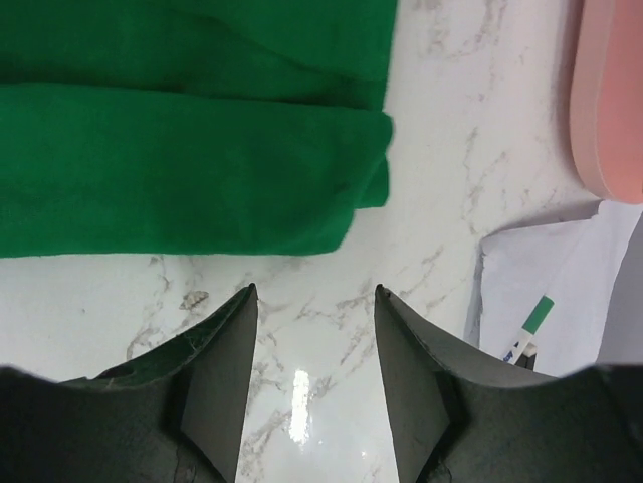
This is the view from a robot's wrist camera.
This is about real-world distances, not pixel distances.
the spot at [335, 22] distance from the spot at [361, 73]: 2.3 centimetres
the spot at [568, 168] camera depth: 27.4 centimetres
depth at the spot at [275, 466]: 22.9 centimetres
the spot at [318, 147] camera distance: 15.3 centimetres
spatial distance the spot at [275, 466] to the spot at [414, 214]: 16.7 centimetres
the spot at [335, 22] depth estimate: 15.2 centimetres
